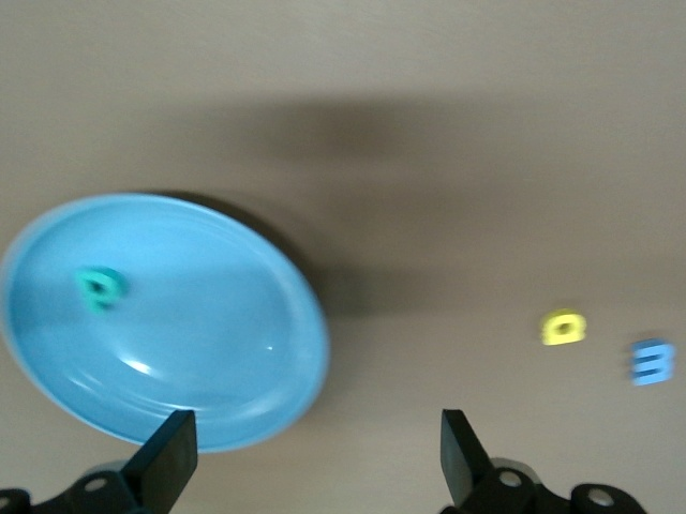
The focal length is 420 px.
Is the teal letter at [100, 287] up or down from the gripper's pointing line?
up

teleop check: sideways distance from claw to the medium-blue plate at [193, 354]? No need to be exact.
left: 97mm

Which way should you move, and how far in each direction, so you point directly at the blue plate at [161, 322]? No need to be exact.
left: 114mm, up: 11mm

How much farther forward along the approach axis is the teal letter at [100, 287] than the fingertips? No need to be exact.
about 99mm

